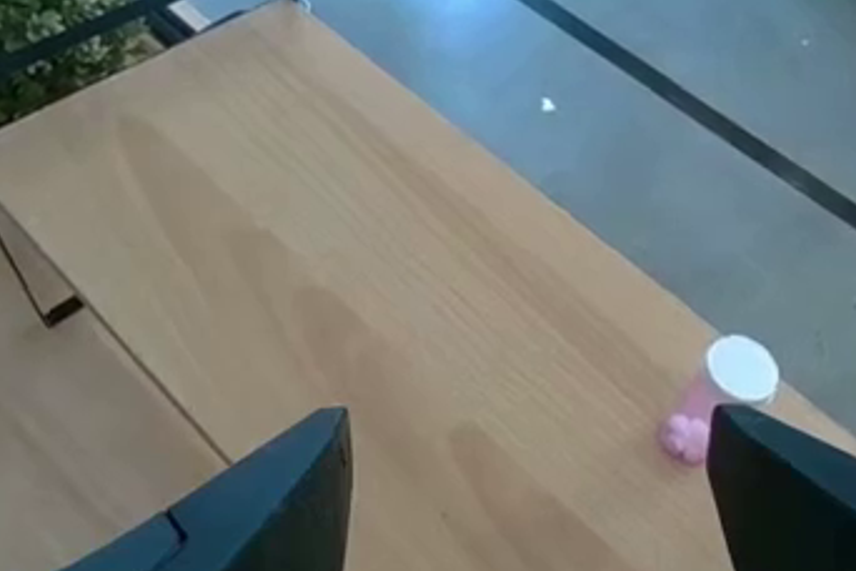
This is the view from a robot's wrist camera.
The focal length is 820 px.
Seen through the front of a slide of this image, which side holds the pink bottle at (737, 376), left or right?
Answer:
right
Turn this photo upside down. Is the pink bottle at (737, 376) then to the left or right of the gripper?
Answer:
left
